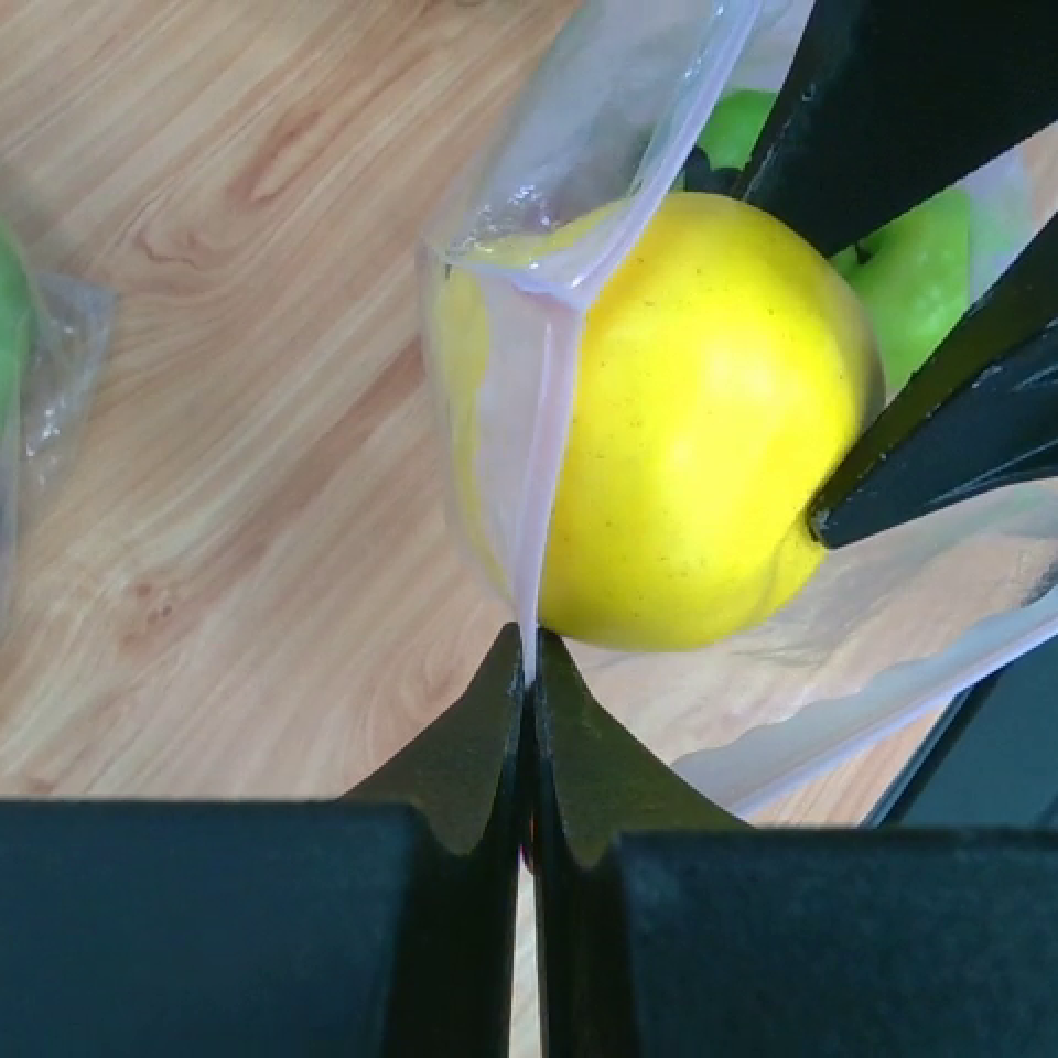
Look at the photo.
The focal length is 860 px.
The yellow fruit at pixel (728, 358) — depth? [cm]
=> approximately 10.7 centimeters
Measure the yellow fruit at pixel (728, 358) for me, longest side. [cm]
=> approximately 6.3 centimeters
